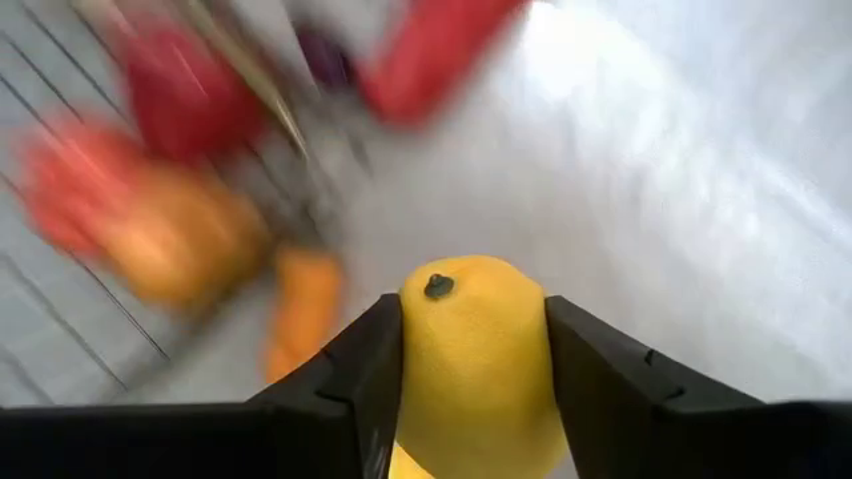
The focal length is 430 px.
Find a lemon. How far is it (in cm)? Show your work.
Location: (473, 349)
Edges: (404, 367), (551, 367)
Size in pixels = 551 − 404 = 147 px
Physical size ≈ 3.2 cm
Distance = focal length × physical size ÷ size in pixels = 430 × 3.2 ÷ 147 = 9.4 cm
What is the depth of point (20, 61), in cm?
28.3
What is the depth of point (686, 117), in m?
0.202
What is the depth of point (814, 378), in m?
0.214
